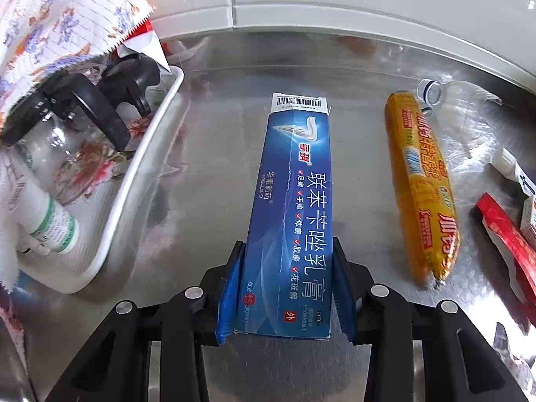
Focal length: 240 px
Q: I'm trying to figure out if the long blue cardboard box or the white plastic tray is closer to the camera. Which? Tell me briefly.
A: That's the long blue cardboard box.
Q: How wide is the long blue cardboard box, so I know how far to open the claw? Tell me briefly.
A: Something like 1.5in.
